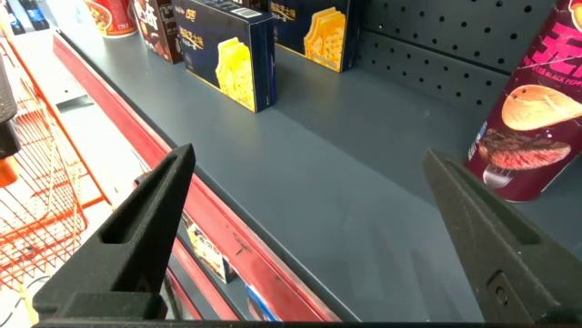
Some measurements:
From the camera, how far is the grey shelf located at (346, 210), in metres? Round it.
Approximately 0.26 metres.
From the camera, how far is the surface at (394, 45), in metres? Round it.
Approximately 0.37 metres.
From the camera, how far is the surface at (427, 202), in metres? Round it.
Approximately 0.26 metres.
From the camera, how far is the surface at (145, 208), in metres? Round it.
Approximately 0.09 metres.
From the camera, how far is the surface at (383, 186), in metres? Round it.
Approximately 0.27 metres.
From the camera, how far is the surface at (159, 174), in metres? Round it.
Approximately 0.10 metres.
